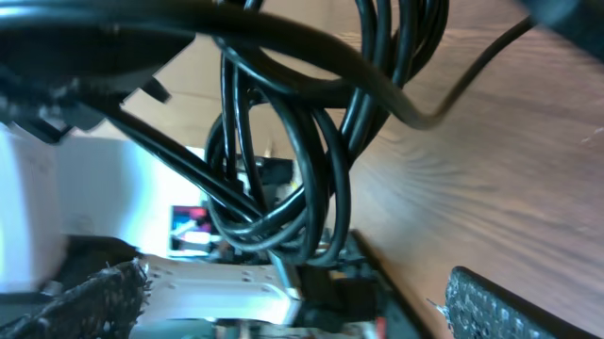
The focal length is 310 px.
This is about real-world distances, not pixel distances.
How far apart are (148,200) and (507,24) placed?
3.42 metres

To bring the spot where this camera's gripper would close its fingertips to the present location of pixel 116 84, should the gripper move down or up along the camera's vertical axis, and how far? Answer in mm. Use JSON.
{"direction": "up", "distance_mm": 65}

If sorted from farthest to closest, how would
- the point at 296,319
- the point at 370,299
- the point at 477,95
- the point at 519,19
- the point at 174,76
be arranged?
1. the point at 174,76
2. the point at 370,299
3. the point at 296,319
4. the point at 477,95
5. the point at 519,19

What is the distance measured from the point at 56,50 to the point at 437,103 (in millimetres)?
421

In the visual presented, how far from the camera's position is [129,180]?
3.10 m

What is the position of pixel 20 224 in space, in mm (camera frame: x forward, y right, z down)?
(249, -229, 47)

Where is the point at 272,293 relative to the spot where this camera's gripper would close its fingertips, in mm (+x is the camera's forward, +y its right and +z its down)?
(281, -33, 120)

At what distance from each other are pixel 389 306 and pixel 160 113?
0.71 metres

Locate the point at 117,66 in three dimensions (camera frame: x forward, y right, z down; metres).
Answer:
(0.104, -0.062, -0.035)

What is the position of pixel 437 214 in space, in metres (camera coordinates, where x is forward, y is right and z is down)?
(0.397, 0.179, 0.060)

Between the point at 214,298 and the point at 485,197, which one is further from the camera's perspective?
the point at 214,298

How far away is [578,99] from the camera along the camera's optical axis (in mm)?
258

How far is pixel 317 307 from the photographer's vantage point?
1.285ft

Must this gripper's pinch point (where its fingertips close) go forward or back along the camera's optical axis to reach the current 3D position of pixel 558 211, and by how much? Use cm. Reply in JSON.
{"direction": "forward", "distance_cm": 16.9}

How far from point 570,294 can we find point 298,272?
27.6 cm

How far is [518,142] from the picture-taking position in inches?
11.93

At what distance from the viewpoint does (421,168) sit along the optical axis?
43.4 centimetres

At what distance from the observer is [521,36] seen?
1.016 ft

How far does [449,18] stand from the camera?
40.6 cm

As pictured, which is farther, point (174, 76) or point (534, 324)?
point (174, 76)

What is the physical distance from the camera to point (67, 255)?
12.59 inches

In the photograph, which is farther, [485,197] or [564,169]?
[485,197]

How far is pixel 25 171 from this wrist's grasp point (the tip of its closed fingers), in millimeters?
253

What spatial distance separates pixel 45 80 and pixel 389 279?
0.49m

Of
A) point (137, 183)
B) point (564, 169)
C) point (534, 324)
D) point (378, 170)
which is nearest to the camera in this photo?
point (534, 324)

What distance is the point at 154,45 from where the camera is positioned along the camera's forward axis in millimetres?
127
